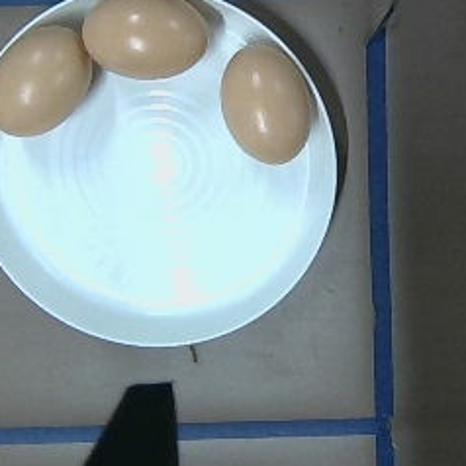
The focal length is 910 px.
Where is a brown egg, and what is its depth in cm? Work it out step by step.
Location: (265, 96)
Edges: (266, 46), (266, 161)
Span in the image = 161 − 46 = 115 px
Real span ≈ 5.6 cm
Depth = focal length × real span ÷ span in the image = 910 × 5.6 ÷ 115 = 44.3 cm
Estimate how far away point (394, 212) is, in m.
0.47
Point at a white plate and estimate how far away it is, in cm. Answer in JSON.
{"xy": [130, 218], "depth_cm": 46.9}
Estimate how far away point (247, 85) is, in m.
0.43
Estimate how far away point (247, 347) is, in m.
0.49
